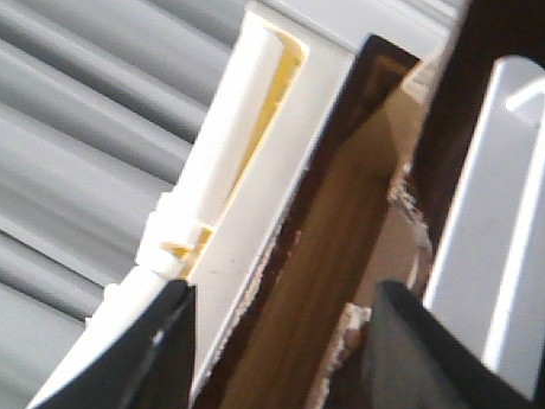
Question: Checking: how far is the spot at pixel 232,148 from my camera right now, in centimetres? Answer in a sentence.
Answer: Seen from the camera, the spot at pixel 232,148 lies at a depth of 32.2 centimetres.

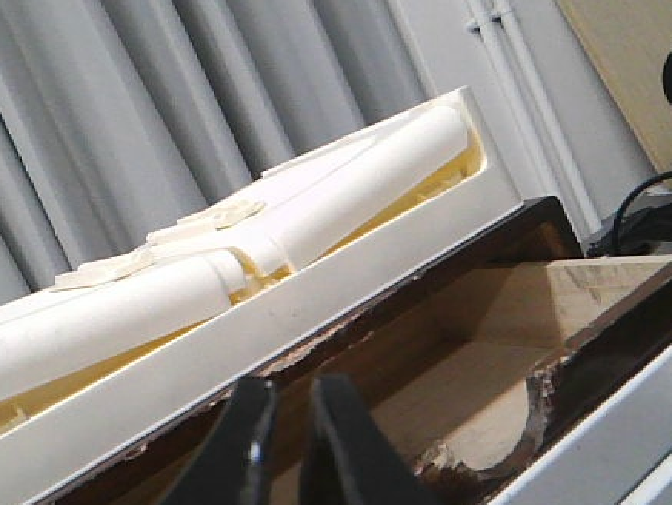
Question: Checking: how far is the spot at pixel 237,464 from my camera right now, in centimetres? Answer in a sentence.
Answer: Seen from the camera, the spot at pixel 237,464 lies at a depth of 8.5 centimetres.

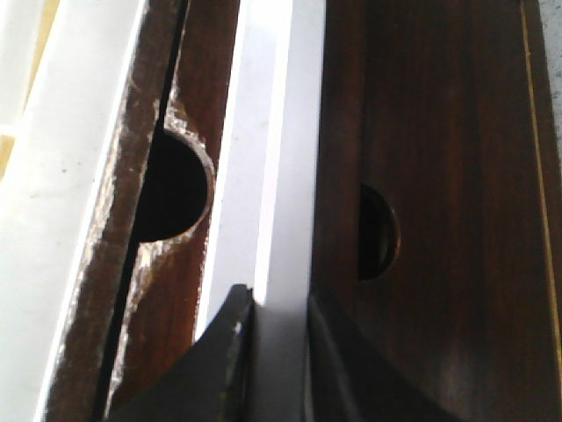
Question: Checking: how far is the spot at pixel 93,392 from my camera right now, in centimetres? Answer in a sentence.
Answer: Seen from the camera, the spot at pixel 93,392 lies at a depth of 12.8 centimetres.

